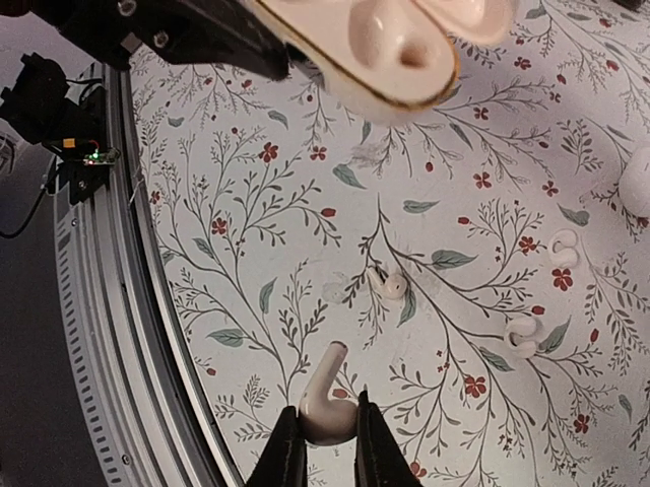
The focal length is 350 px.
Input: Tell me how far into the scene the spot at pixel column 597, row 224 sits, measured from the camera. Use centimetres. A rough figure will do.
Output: That's 20 cm.
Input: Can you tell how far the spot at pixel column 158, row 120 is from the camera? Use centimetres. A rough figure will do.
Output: About 35 cm from the camera.
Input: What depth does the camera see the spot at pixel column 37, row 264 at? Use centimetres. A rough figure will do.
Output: Somewhere near 35 cm.
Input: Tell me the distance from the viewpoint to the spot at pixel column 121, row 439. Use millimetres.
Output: I'd estimate 251 mm.
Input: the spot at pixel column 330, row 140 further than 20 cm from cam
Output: Yes
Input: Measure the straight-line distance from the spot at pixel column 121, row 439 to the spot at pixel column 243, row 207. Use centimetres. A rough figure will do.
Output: ~25 cm
